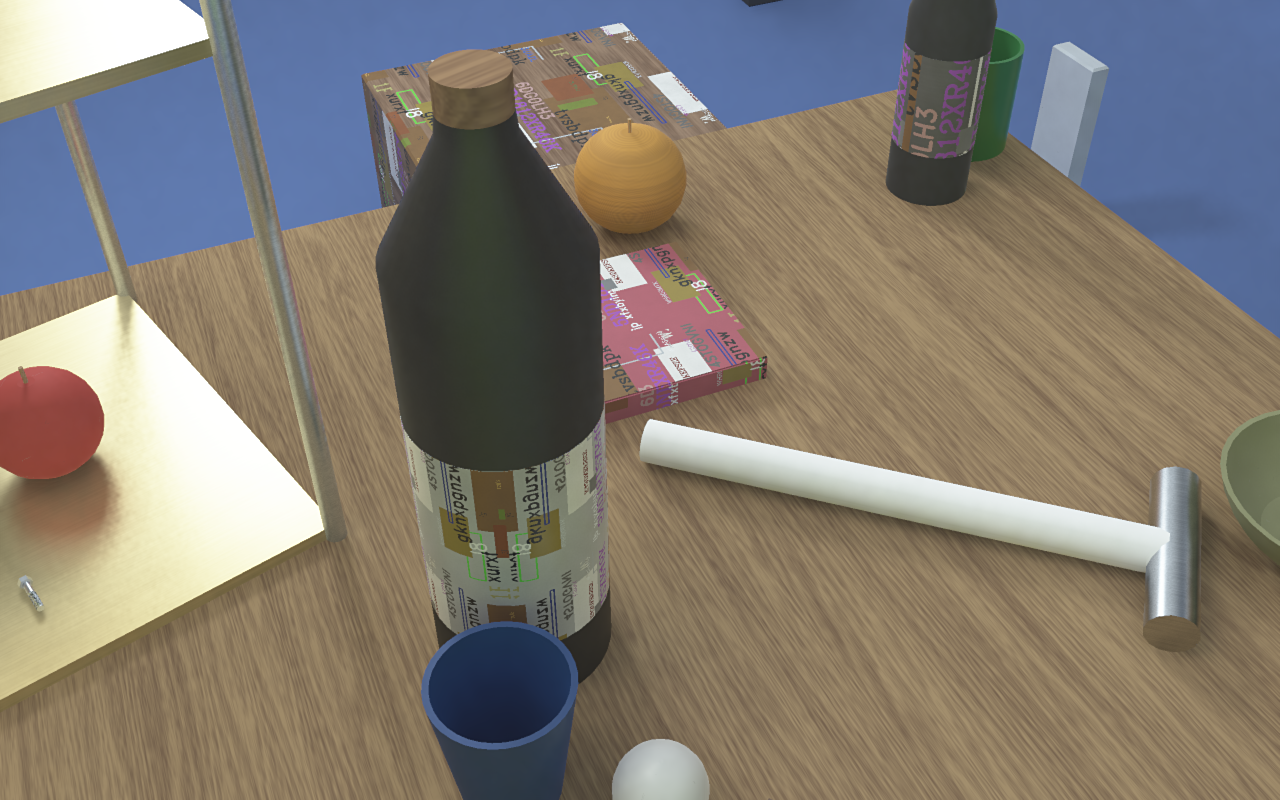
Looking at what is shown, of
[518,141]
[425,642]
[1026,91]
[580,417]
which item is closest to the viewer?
[518,141]

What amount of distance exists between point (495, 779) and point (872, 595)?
23.5cm

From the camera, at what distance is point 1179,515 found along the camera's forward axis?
2.271 feet

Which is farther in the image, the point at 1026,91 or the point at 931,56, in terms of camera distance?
the point at 1026,91

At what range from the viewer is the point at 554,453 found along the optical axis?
21.20 inches

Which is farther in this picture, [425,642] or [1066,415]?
[1066,415]

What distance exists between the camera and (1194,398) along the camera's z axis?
0.803 metres

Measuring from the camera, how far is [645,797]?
55.5 cm

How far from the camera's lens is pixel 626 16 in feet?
10.729

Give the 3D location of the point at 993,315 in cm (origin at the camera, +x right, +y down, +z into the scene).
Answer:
(23.3, -5.6, 86.8)

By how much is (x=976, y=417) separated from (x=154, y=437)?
0.488 metres

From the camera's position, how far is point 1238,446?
0.721 m

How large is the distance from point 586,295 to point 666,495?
25.7cm

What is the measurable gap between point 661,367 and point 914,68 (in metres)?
0.296

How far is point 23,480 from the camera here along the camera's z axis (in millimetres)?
743

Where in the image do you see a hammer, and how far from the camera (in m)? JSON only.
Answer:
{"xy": [979, 514], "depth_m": 0.701}

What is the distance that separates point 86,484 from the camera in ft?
2.430

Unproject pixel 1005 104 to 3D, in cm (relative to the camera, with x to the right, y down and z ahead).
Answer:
(27.6, -22.3, 99.2)

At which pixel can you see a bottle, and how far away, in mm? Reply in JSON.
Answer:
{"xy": [500, 371], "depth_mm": 501}
